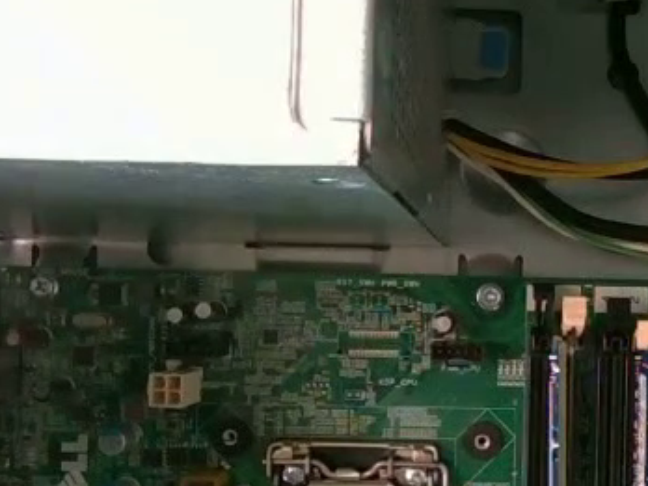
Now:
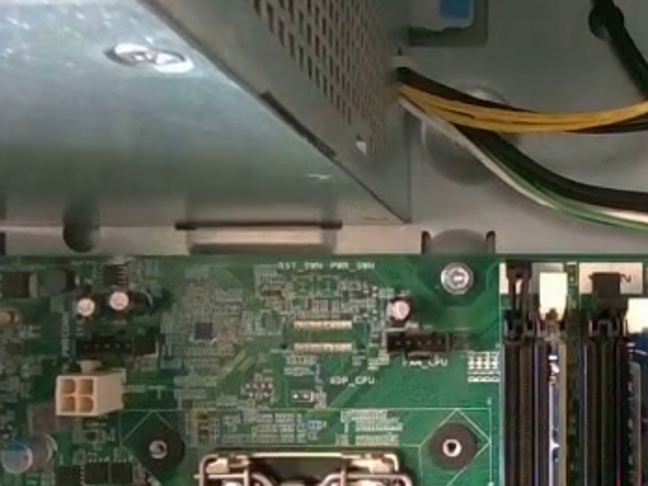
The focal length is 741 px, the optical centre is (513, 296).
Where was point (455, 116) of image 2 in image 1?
[495, 161]
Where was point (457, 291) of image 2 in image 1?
[490, 308]
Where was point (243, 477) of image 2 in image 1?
[304, 463]
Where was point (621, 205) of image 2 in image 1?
[632, 238]
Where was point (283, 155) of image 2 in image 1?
[382, 216]
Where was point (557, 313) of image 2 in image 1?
[577, 331]
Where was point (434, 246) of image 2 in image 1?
[470, 268]
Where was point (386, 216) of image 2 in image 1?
[431, 242]
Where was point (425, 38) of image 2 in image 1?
[466, 86]
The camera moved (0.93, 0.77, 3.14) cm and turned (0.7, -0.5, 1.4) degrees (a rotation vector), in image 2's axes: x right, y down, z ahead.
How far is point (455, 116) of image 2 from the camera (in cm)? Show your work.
Same point in image 1: (495, 161)
Lens distortion: small
Without the rotation = (495, 161) rotated by (-0.7, 0.5, -1.4) degrees = (498, 171)
Parallax in y = 171 − 116 = 55 px
Pixels from centre = 171 − 296 = -125 px
Depth = (focal length × move down − pixels from centre × move ahead) ÷ parallax = (741 × 0.77 − (-125) × 3.14) ÷ 55 = (570.57 − (-392.5)) ÷ 55 = 963.07 ÷ 55 = 17.5 cm
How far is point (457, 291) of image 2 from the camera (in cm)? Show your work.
Same point in image 1: (490, 308)
Lens distortion: small
Without the rotation = (490, 308) rotated by (-0.7, 0.5, -1.4) degrees = (497, 318)
Parallax in x = 497 − 457 = 40 px
Pixels from centre = 497 − 513 = -16 px
Depth = (focal length × move right − pixels from centre × move ahead) ÷ parallax = (741 × 0.93 − (-16) × 3.14) ÷ 40 = (689.13 − (-50.24)) ÷ 40 = 739.37 ÷ 40 = 18.5 cm
